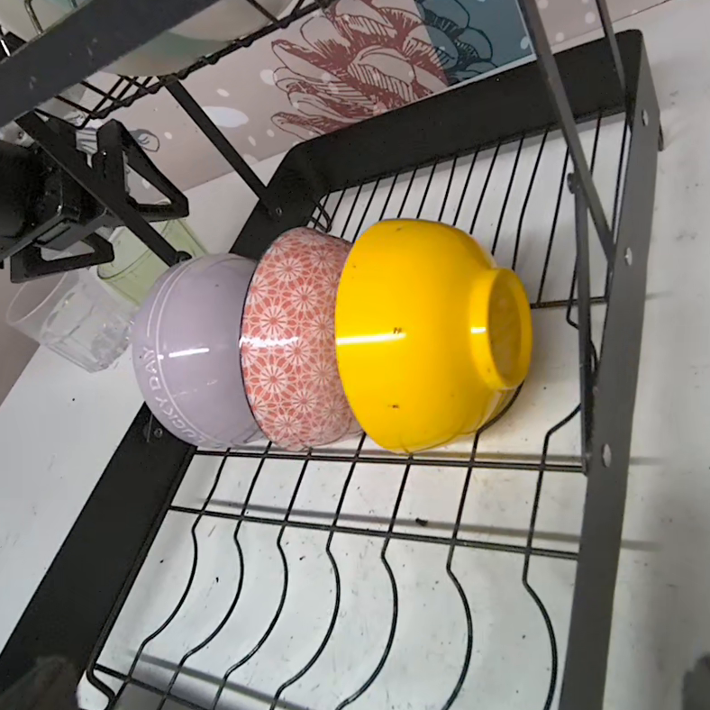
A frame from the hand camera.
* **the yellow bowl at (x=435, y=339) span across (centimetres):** 9.3
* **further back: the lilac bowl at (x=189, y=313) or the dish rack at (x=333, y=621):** lilac bowl
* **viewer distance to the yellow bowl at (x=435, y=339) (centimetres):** 25.5
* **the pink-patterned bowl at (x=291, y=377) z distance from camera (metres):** 0.289
